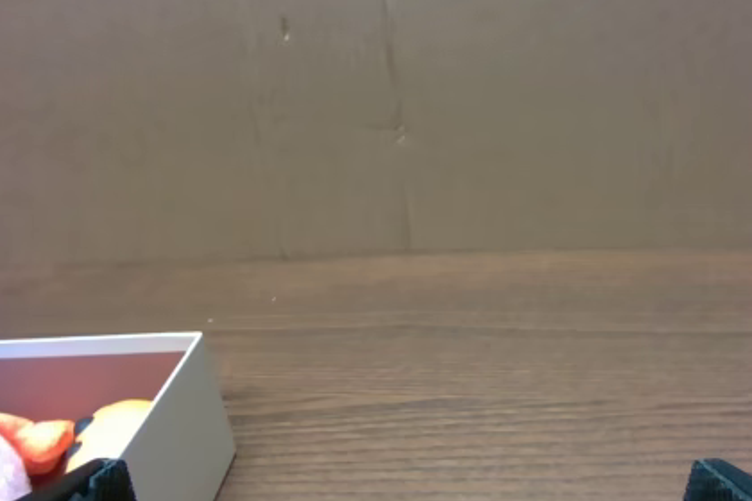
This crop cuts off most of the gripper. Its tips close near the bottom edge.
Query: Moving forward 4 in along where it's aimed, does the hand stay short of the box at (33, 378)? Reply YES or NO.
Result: YES.
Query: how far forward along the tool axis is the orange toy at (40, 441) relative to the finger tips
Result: 20.1 cm.
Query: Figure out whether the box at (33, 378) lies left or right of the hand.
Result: Left.
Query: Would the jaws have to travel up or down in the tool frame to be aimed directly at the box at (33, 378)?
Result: Down.
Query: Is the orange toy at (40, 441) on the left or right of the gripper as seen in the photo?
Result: Left.
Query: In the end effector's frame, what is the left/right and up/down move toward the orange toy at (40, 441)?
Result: 21.6 cm left, then 16.0 cm down.
